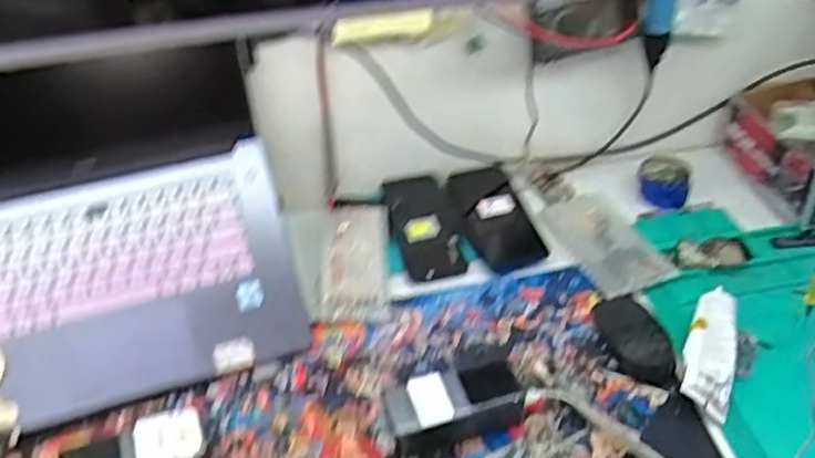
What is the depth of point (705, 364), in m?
0.77
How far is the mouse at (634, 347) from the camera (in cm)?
79.7
